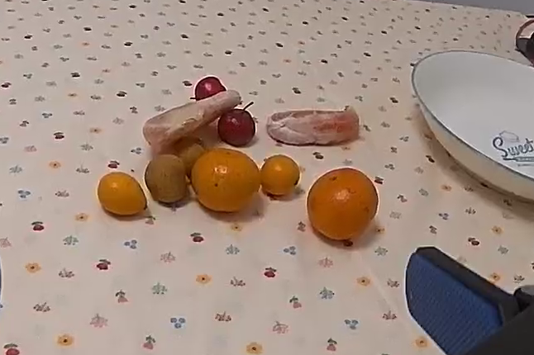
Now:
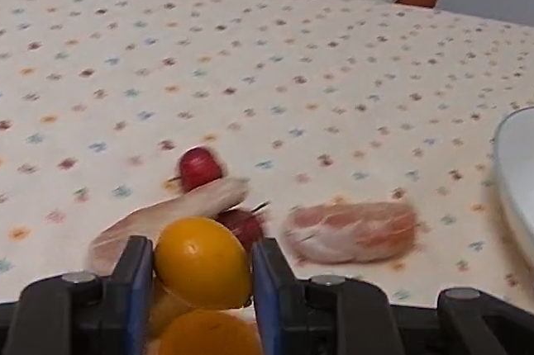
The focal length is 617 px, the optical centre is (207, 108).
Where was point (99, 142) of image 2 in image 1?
[141, 82]
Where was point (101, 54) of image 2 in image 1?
[135, 33]
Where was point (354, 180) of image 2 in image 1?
[316, 101]
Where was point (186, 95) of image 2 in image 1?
[197, 55]
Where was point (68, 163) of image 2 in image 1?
[122, 94]
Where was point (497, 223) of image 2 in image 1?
[421, 127]
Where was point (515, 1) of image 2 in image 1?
out of view
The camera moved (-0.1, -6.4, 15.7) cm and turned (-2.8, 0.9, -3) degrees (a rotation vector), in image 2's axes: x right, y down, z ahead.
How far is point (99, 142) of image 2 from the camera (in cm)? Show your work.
In image 1: (141, 82)
Lens distortion: small
With the camera's turn undone = (141, 82) rotated by (2.8, -0.9, 3) degrees = (133, 48)
Parallax in y = 48 - 142 = -94 px
Pixels from centre = 48 - 108 = -60 px
Depth = (focal length · move down - pixels from centre · move ahead) / parallax = (617 · (-6.4) - (-60) · 15.7) / (-94) = (-3948.8 - (-942)) / (-94) = -3006.8 / (-94) = 32.0 cm
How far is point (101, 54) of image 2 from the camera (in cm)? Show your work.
In image 1: (135, 33)
Lens distortion: small
With the camera's turn undone = (135, 33) rotated by (2.8, -0.9, 3) degrees = (129, -2)
Parallax in y = -2 - 54 = -56 px
Pixels from centre = -2 - 108 = -110 px
Depth = (focal length · move down - pixels from centre · move ahead) / parallax = (617 · (-6.4) - (-110) · 15.7) / (-56) = (-3948.8 - (-1727)) / (-56) = -2221.8 / (-56) = 39.7 cm
